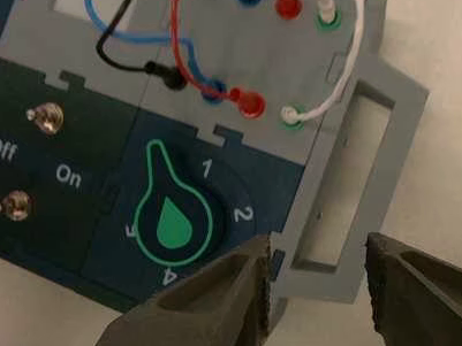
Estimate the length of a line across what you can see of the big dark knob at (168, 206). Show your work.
Physical size ≈ 3.9 cm
Endpoints: (136, 234), (193, 185)
Apparent size = sqrt((193 - 136)^2 + (234 - 185)^2) = 75 px
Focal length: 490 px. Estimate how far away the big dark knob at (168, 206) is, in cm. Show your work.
Distance = focal length * physical size / apparent size = 490 * 3.9 / 75 = 25.5 cm
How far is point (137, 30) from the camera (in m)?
0.280
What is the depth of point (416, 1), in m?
0.343
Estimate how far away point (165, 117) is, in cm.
27.3
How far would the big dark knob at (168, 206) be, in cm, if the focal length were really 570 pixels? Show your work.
Distance = focal length * physical size / apparent size = 570 * 3.9 / 75 = 29.6 cm
